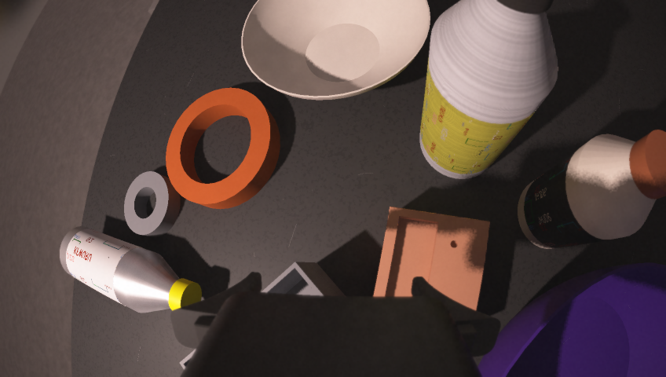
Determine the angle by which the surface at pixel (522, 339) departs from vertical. 0°.
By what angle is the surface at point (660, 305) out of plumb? 12°.
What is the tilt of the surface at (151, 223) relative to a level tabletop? 0°.
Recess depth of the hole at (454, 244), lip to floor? 0.2 inches.
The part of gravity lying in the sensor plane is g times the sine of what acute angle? 18°.
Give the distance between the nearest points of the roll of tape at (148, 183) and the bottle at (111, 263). 0.5 inches.
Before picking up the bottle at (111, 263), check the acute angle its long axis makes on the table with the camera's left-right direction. 10°.
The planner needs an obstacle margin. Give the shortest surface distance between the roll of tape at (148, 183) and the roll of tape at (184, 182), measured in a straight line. 0.3 inches.
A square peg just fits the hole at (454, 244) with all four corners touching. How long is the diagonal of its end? 0.2 inches.
